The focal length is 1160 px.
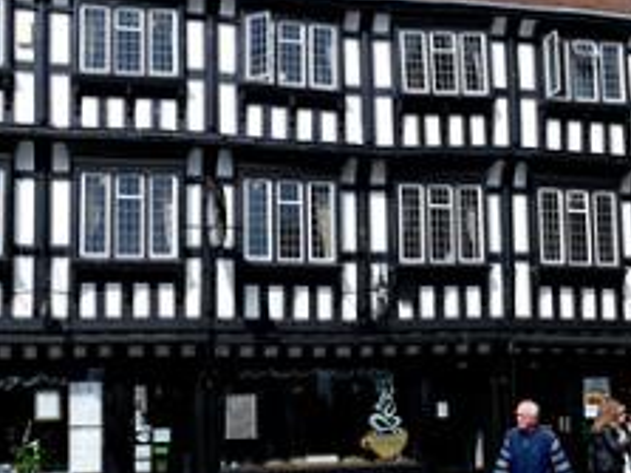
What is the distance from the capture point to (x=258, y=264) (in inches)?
606

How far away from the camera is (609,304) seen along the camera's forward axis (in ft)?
53.8

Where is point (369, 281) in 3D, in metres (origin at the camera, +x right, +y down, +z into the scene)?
(0.73, 0.62, 15.65)

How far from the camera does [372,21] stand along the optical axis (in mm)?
15956

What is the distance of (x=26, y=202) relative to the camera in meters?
15.0

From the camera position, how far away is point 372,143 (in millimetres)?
15853

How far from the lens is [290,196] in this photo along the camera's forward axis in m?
15.7

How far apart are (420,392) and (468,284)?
1632 millimetres

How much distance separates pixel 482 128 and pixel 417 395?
12.5 feet

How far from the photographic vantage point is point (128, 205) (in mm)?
15332

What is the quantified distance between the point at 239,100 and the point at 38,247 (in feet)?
10.6

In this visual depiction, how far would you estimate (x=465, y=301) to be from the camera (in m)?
15.9

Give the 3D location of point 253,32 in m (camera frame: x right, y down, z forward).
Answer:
(-0.82, -2.69, 15.55)

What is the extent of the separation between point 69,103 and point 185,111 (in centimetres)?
147

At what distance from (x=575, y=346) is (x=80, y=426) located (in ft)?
22.3

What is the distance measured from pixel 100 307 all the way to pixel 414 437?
4598mm

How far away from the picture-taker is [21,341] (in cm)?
1465

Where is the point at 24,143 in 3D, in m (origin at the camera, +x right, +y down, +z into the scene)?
(-3.69, -1.18, 14.98)
